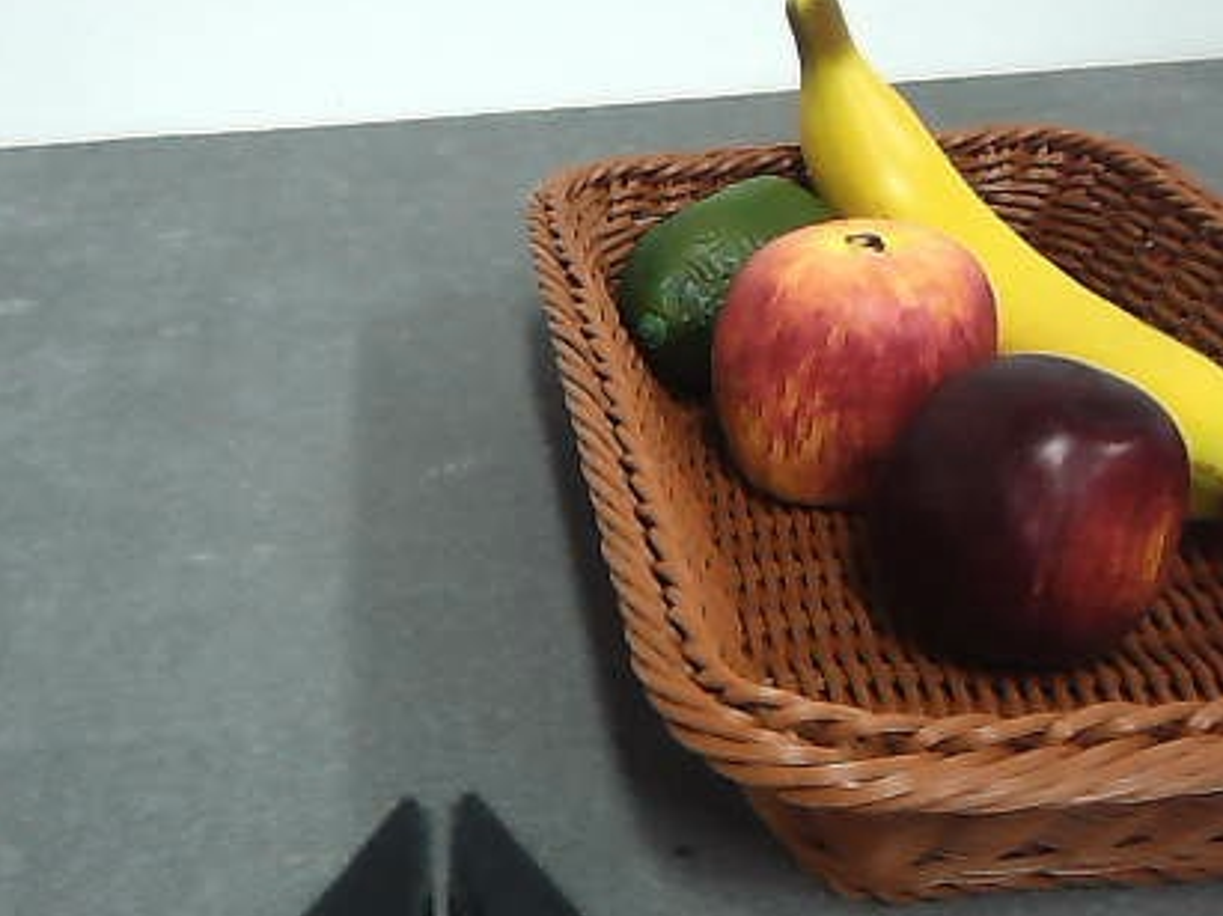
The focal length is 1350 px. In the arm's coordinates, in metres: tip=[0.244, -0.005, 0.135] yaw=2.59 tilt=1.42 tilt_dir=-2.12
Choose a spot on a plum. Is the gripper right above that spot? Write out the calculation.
Plum: at (1034, 507)
Spot straight below the gripper: below the picture
Gap right in the picture: about 0.114 m
Gap up in the picture: about 0.144 m
Picture right, in the arm's axes = (cos(yaw), sin(yaw)) = (cos(2.59), sin(2.59)) = (-0.852, 0.524)
Picture up, in the arm's axes = (-sin(yaw), cos(yaw)) = (-0.524, -0.852)
Move = gap right * picture right + gap up * picture up = 0.114 * (-0.852, 0.524) + 0.144 * (-0.524, -0.852) = (-0.173, -0.063) m
Target = tip + move = (0.244, -0.005) + (-0.173, -0.063) = (0.071, -0.068) m
Distance to move = sqrt((-0.173)^2 + (-0.063)^2) = 0.184 m
Lined up (within 0.02 m)? 0.184 >= 0.02, so no
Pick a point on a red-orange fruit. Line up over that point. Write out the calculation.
Red-orange fruit: at (849, 355)
Spot straight below the gripper: below the picture
Gap right in the picture: about 0.095 m
Gap up in the picture: about 0.210 m
Picture right, in the arm's axes = (cos(yaw), sin(yaw)) = (cos(2.59), sin(2.59)) = (-0.852, 0.524)
Picture up, in the arm's axes = (-sin(yaw), cos(yaw)) = (-0.524, -0.852)
Move = gap right * picture right + gap up * picture up = 0.095 * (-0.852, 0.524) + 0.210 * (-0.524, -0.852) = (-0.191, -0.129) m
Target = tip + move = (0.244, -0.005) + (-0.191, -0.129) = (0.053, -0.134) m
Distance to move = sqrt((-0.191)^2 + (-0.129)^2) = 0.230 m
Lined up to begin with (within 0.02 m)? 0.230 >= 0.02, so no
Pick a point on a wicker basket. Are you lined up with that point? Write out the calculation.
Wicker basket: at (1016, 691)
Spot straight below the gripper: below the picture
Gap right in the picture: about 0.117 m
Gap up in the picture: about 0.145 m
Picture right, in the arm's axes = (cos(yaw), sin(yaw)) = (cos(2.59), sin(2.59)) = (-0.852, 0.524)
Picture up, in the arm's axes = (-sin(yaw), cos(yaw)) = (-0.524, -0.852)
Move = gap right * picture right + gap up * picture up = 0.117 * (-0.852, 0.524) + 0.145 * (-0.524, -0.852) = (-0.176, -0.062) m
Target = tip + move = (0.244, -0.005) + (-0.176, -0.062) = (0.068, -0.067) m
Distance to move = sqrt((-0.176)^2 + (-0.062)^2) = 0.187 m
Lined up (within 0.02 m)? 0.187 >= 0.02, so no
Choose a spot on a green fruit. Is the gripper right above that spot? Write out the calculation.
Green fruit: at (715, 269)
Spot straight below the gripper: below the picture
Gap right in the picture: about 0.075 m
Gap up in the picture: about 0.279 m
Picture right, in the arm's axes = (cos(yaw), sin(yaw)) = (cos(2.59), sin(2.59)) = (-0.852, 0.524)
Picture up, in the arm's axes = (-sin(yaw), cos(yaw)) = (-0.524, -0.852)
Move = gap right * picture right + gap up * picture up = 0.075 * (-0.852, 0.524) + 0.279 * (-0.524, -0.852) = (-0.210, -0.198) m
Target = tip + move = (0.244, -0.005) + (-0.210, -0.198) = (0.034, -0.203) m
Distance to move = sqrt((-0.210)^2 + (-0.198)^2) = 0.289 m
Lined up (within 0.02 m)? 0.289 >= 0.02, so no
